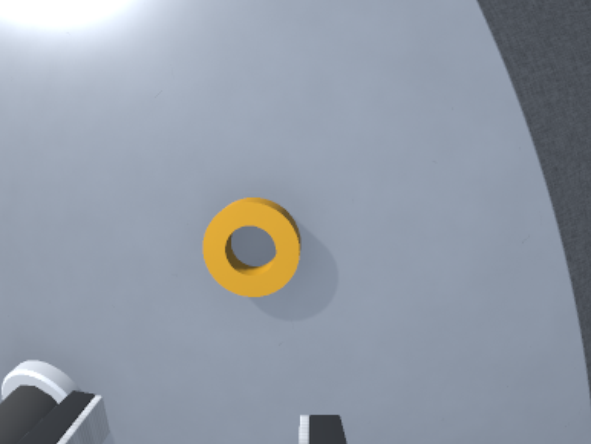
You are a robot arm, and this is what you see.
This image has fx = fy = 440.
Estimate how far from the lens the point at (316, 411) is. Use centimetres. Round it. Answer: 31 cm
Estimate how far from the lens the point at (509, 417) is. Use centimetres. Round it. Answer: 31 cm
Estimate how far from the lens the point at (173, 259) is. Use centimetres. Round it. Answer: 29 cm
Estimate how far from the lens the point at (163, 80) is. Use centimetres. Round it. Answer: 27 cm
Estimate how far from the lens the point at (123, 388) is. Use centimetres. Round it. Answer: 32 cm
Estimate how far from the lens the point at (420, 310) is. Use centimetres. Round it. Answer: 29 cm
